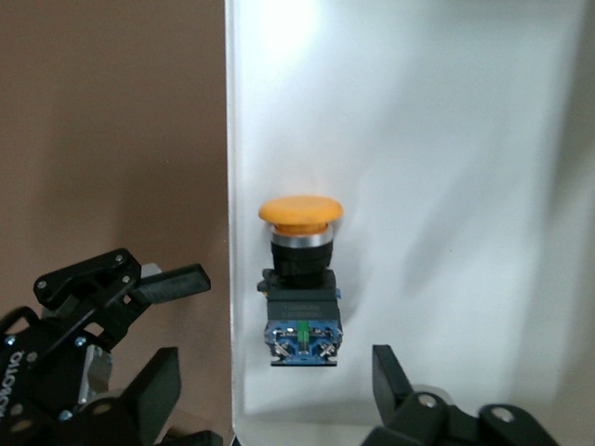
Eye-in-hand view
the yellow button @ <299, 278> left-right relation to gripper: Right
TCP approach offset of the yellow button @ <299, 278>: 11 cm
